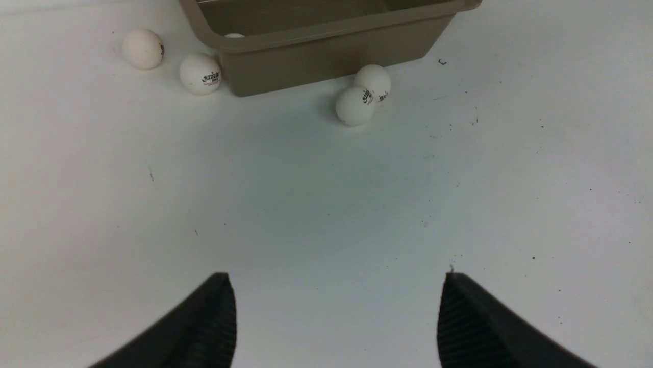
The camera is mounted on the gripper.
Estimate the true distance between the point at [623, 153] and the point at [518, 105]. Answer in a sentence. My estimate is 124 millimeters.
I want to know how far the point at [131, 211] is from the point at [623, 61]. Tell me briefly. Close to 639 millimeters.
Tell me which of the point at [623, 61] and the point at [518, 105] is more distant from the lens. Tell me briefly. Looks like the point at [623, 61].
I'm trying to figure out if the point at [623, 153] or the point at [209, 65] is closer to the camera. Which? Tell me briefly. Should be the point at [209, 65].
